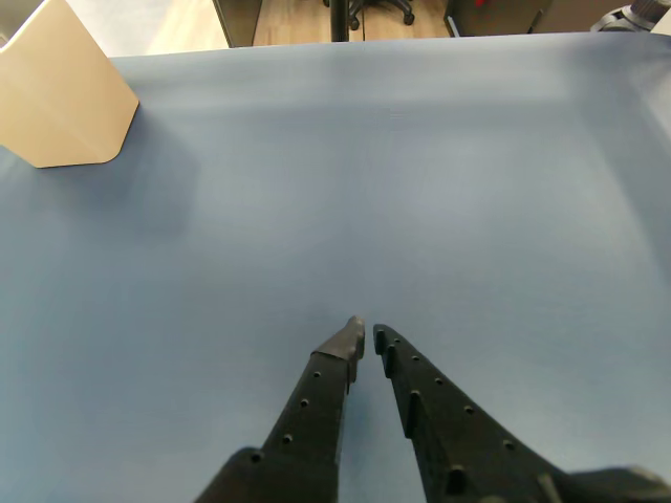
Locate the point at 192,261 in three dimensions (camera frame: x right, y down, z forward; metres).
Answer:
(-0.096, 0.007, 0.183)

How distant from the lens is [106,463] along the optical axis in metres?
0.139

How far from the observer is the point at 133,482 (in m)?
0.135

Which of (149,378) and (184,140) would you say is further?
(184,140)

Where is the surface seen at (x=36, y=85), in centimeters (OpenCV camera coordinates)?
(-20.1, -11.5, 17.1)

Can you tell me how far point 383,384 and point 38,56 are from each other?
1.028 ft

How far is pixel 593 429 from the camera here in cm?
13.4

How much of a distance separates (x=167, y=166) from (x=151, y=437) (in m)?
0.196

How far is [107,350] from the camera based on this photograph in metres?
0.163

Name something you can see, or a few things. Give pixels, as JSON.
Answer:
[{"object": "box", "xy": [64, 101]}]

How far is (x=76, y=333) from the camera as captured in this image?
0.552 feet

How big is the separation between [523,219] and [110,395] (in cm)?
29.0

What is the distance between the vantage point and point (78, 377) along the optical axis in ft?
0.517

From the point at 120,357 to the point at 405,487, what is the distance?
17.8 centimetres

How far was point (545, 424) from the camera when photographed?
0.446ft

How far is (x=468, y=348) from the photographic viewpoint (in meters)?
0.152

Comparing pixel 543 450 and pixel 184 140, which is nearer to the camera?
pixel 543 450
